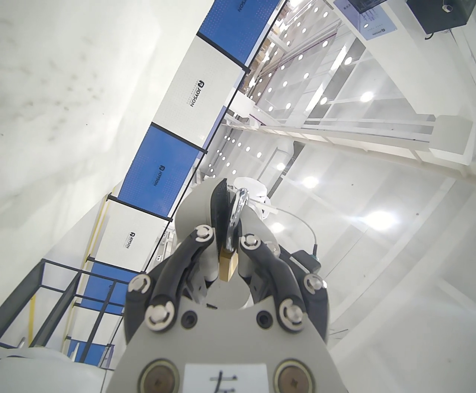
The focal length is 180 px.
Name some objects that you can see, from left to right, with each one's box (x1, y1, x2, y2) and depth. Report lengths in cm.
black metal frame: [0, 259, 129, 362], 129.6 cm
white partition panel: [71, 307, 121, 345], 380.7 cm
blue partition panel: [80, 262, 139, 315], 335.5 cm
white partition panel: [96, 201, 167, 271], 354.3 cm
blue partition panel: [118, 125, 199, 217], 303.2 cm
white partition panel: [153, 36, 242, 147], 269.0 cm
blue partition panel: [199, 0, 279, 64], 236.0 cm

